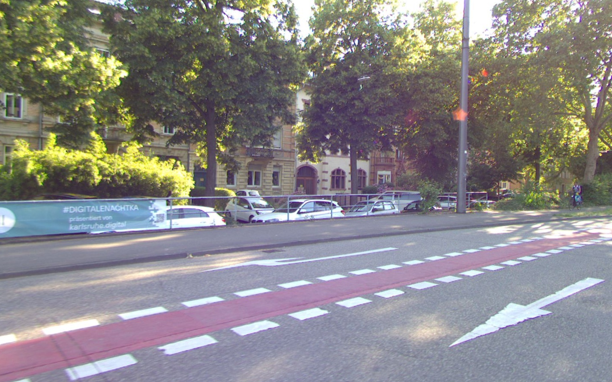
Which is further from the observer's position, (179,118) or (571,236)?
(179,118)

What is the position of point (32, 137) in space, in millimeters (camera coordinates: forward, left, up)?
(27412, 17713, 3324)

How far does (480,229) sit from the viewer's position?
44.4ft

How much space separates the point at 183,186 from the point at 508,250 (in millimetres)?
21821

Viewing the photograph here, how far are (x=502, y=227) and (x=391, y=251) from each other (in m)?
6.85

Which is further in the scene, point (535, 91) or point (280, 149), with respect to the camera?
point (280, 149)

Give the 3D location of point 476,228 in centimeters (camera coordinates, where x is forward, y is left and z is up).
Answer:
(1390, -556, -118)

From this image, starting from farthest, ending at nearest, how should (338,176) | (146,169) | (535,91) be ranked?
(338,176) > (535,91) > (146,169)

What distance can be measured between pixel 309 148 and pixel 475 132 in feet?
44.9

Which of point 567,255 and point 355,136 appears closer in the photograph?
point 567,255

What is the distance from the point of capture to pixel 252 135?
1886cm

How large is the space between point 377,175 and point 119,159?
105 ft

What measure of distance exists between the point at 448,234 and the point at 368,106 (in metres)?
14.8

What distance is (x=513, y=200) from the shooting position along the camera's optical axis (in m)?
23.0

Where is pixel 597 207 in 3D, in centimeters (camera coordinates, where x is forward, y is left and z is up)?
(2392, -1633, -89)

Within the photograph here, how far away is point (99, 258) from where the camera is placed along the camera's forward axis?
7.73 meters

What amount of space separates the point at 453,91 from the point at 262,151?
667 inches

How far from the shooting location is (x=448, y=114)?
92.5 feet

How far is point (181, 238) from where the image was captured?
995 centimetres

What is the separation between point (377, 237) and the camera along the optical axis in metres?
11.4

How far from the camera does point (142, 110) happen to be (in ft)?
59.3

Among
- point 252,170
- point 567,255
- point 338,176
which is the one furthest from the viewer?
point 338,176

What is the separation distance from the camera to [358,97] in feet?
85.9
